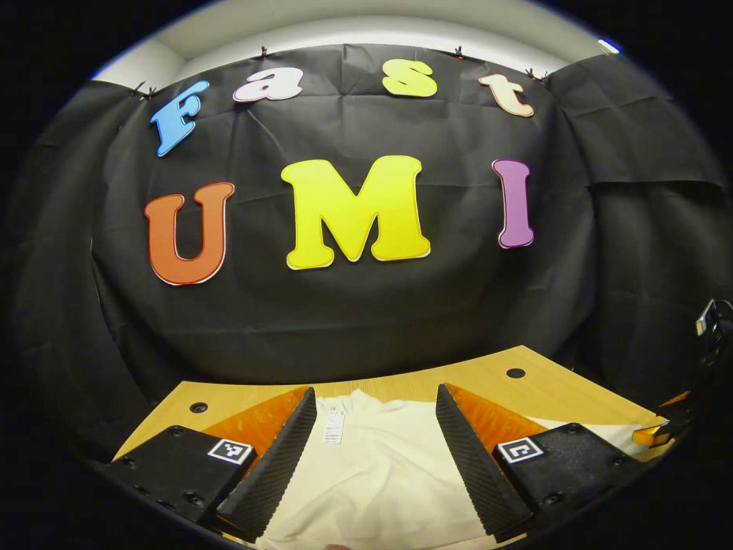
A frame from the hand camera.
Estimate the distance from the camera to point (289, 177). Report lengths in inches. 21.2
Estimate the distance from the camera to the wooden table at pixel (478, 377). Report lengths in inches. 20.4
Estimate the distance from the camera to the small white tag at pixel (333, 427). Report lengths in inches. 15.8
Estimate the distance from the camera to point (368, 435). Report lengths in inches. 14.6
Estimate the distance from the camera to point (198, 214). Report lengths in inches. 21.0
